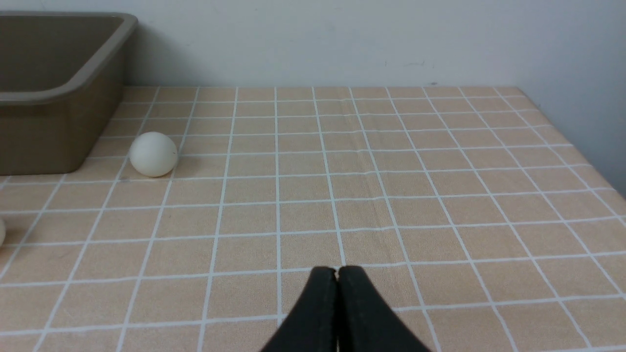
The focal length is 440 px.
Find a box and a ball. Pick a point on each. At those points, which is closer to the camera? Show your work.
Box: pixel (58, 98), depth ≈ 34.4 cm
Ball: pixel (153, 154), depth ≈ 39.1 cm
Compare the depths: 34.4 < 39.1
Closer: box
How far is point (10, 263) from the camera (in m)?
0.33
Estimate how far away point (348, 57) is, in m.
0.55
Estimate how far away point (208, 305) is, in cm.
29.8
